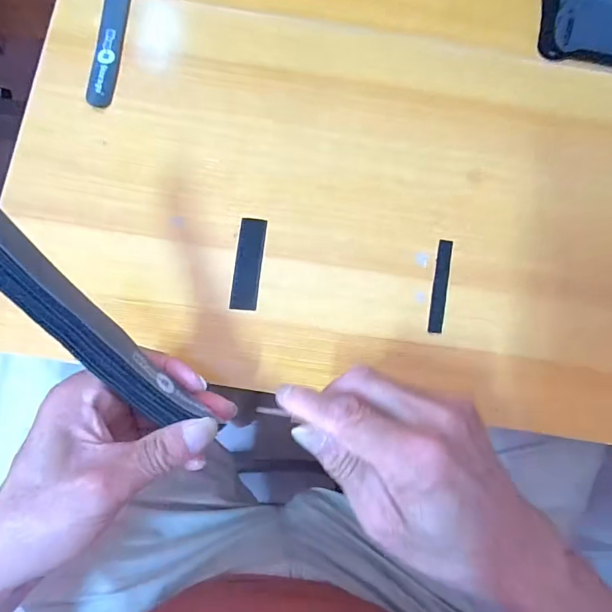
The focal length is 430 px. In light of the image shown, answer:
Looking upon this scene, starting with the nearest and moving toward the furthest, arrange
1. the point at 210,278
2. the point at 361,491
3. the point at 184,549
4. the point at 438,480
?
the point at 438,480 < the point at 361,491 < the point at 210,278 < the point at 184,549

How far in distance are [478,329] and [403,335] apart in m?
0.055

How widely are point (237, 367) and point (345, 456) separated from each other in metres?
0.113

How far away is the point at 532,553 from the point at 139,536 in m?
0.276

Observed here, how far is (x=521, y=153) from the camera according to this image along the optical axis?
0.333 m

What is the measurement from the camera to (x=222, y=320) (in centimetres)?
30.9

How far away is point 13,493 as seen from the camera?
203 millimetres

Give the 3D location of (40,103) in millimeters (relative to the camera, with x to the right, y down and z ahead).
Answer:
(-203, -155, 328)

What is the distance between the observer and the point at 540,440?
34.4cm

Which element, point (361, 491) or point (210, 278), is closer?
point (361, 491)

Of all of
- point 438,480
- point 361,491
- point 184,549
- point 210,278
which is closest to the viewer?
point 438,480

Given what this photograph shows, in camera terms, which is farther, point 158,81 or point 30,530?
point 158,81

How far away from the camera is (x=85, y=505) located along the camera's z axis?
0.205 metres

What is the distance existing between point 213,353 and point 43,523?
13.5 centimetres

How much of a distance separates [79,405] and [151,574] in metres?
0.186

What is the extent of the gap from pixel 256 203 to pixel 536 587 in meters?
0.287

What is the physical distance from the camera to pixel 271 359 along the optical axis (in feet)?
1.011

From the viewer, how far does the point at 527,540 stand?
0.213m

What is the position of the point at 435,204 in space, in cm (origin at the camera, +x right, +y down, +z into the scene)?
(10.0, -7.9, 33.1)

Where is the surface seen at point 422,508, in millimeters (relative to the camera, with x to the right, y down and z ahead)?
(52, 90, 192)

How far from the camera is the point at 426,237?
1.071 feet

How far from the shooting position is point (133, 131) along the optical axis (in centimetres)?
33.5
